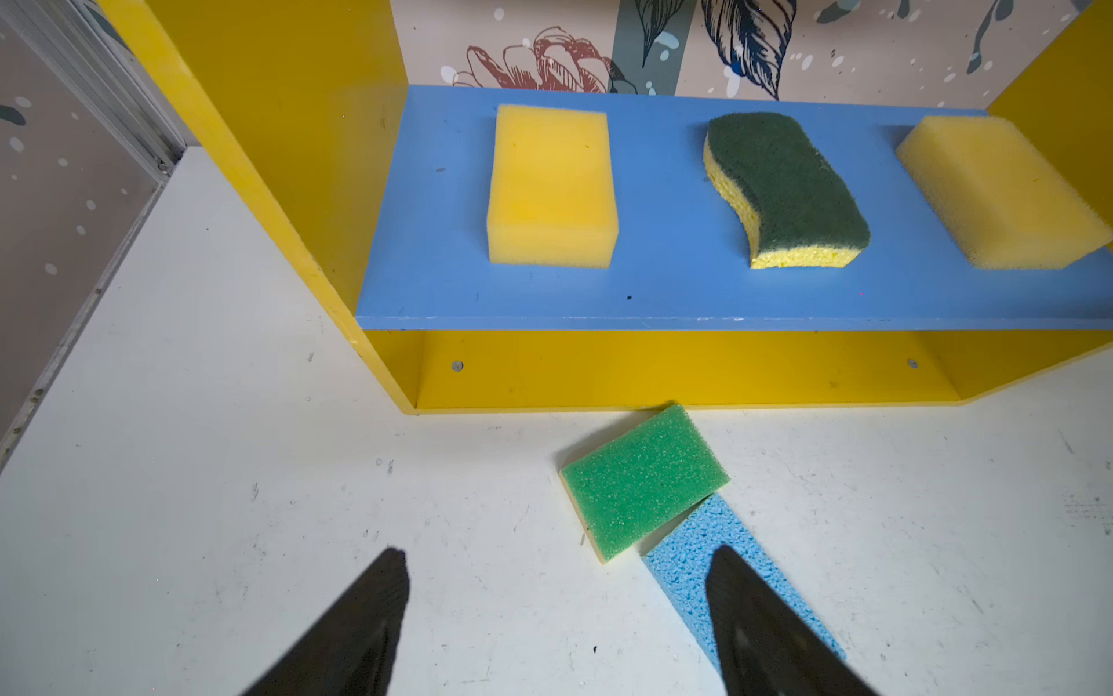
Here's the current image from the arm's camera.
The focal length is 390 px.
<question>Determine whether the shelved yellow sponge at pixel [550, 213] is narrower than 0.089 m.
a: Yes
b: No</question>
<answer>a</answer>
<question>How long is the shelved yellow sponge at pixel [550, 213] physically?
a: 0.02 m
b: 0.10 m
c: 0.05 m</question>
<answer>b</answer>
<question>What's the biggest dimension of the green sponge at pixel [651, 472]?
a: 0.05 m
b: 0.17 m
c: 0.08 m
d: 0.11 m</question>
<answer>d</answer>
